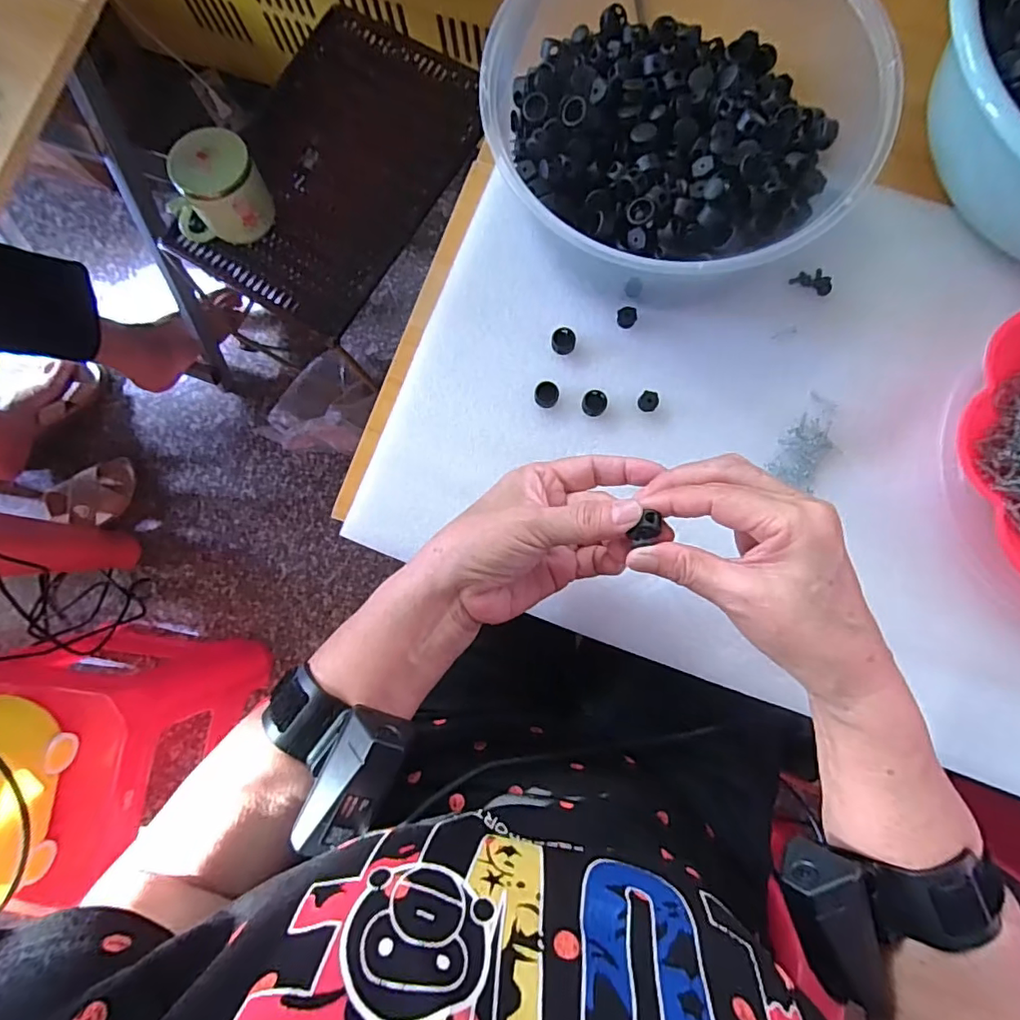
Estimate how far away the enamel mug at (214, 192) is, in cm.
59.2
